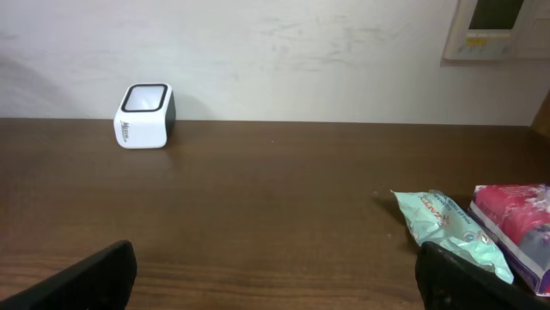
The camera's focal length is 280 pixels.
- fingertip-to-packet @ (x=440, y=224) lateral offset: right 180 mm
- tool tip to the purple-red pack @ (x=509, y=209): 324 mm
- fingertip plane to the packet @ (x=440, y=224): 169 mm
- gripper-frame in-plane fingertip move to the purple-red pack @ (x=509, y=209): right 252 mm / down 106 mm
